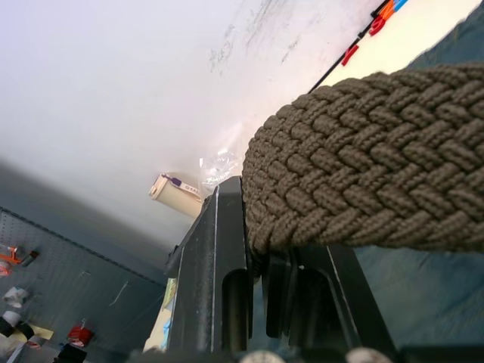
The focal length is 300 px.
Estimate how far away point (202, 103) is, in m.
0.782
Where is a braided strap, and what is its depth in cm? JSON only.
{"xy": [372, 159], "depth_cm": 6.1}
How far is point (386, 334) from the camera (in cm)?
5.7
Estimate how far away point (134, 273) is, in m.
1.035
